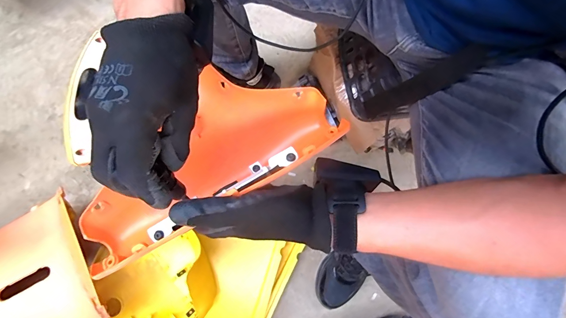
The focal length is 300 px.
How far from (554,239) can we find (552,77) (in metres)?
0.22

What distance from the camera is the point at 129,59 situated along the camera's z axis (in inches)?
7.94

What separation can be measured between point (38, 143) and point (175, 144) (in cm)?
76.0

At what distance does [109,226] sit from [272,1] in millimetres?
361

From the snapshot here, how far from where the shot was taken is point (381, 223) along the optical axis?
0.860 ft

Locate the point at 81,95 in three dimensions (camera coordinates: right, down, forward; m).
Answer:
(-0.438, -0.138, 0.633)

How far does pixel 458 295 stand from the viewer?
27.1 centimetres

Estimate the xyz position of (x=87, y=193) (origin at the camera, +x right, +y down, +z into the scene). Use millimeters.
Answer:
(-493, 85, 737)

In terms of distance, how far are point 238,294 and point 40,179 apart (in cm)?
59.0

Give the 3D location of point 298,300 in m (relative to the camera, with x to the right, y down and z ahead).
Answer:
(0.036, 0.341, 0.717)

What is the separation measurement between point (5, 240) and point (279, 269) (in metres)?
0.59

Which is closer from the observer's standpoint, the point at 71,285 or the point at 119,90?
the point at 119,90

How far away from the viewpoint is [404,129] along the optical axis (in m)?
0.65

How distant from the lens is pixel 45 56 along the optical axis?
815mm

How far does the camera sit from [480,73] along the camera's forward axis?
14.18 inches

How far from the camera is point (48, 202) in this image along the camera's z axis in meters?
0.62

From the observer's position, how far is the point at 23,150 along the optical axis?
766 mm

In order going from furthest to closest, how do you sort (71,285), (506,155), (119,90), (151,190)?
(71,285)
(506,155)
(151,190)
(119,90)

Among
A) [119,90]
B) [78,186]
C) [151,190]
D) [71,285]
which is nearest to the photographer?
[119,90]

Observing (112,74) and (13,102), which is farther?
(13,102)

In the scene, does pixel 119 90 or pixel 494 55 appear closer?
pixel 119 90

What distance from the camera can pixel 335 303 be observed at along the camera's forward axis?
673mm

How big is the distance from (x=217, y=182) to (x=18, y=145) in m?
0.74
